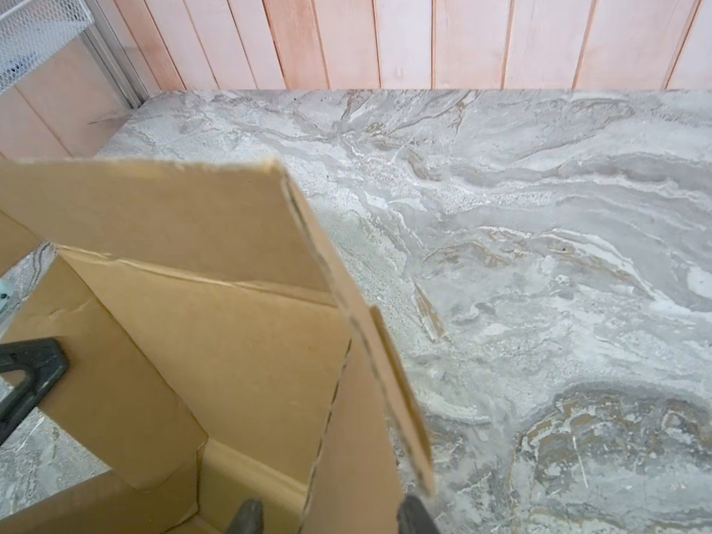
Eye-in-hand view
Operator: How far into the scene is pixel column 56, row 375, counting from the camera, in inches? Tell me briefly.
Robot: The range from the camera to pixel column 56, row 375 is 6.7 in.
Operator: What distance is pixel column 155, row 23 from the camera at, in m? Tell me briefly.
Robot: The distance from the camera to pixel column 155, row 23 is 0.583 m.
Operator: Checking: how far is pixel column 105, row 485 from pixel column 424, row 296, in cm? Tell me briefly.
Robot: The estimated distance from pixel column 424, row 296 to pixel column 105, row 485 is 24.0 cm.
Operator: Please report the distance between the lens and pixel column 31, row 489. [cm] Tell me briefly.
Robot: Measured from the camera, pixel column 31, row 489 is 28.6 cm away.
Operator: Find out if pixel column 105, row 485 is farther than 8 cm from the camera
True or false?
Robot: true
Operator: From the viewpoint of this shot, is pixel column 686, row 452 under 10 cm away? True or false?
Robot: false
